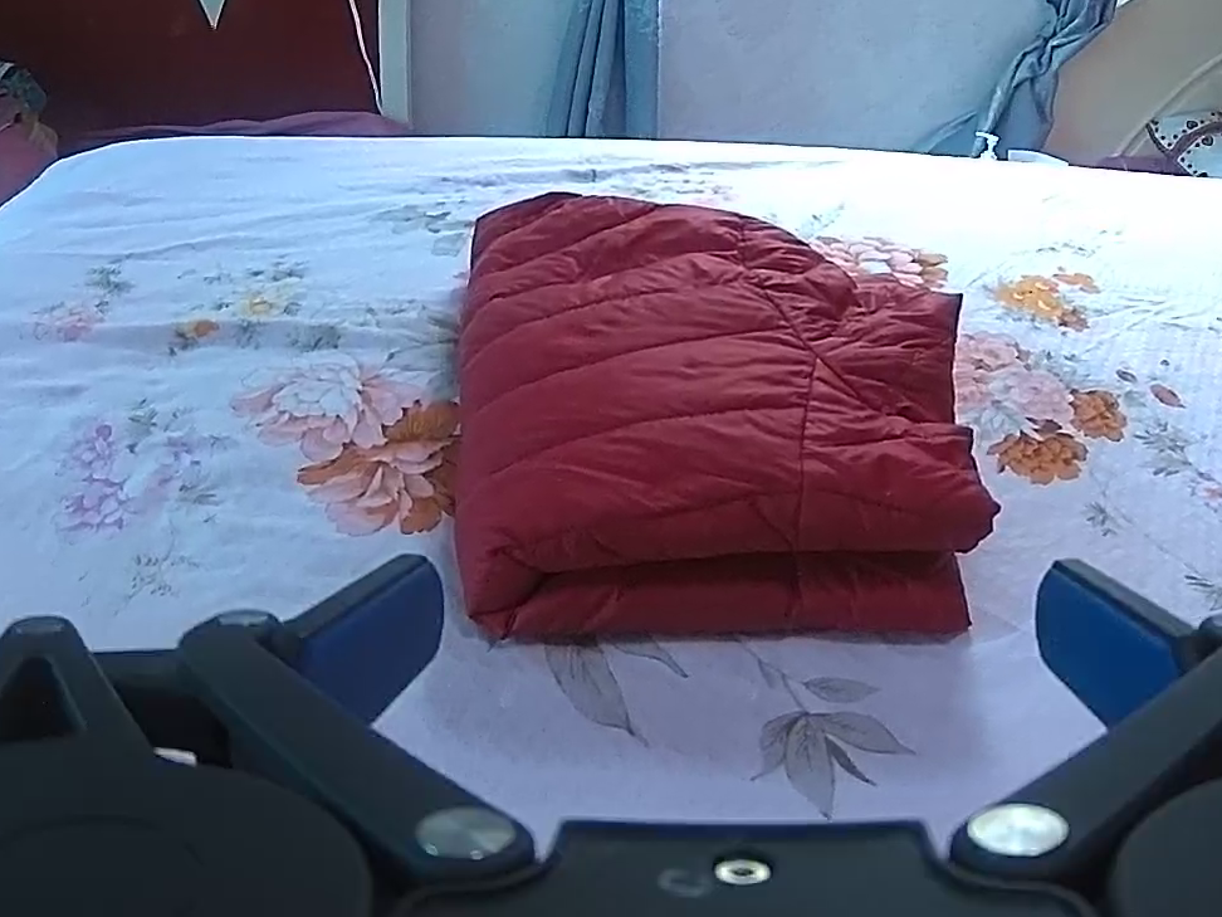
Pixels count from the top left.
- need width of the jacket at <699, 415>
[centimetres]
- About 22.6 cm
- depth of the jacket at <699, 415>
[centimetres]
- About 38.1 cm
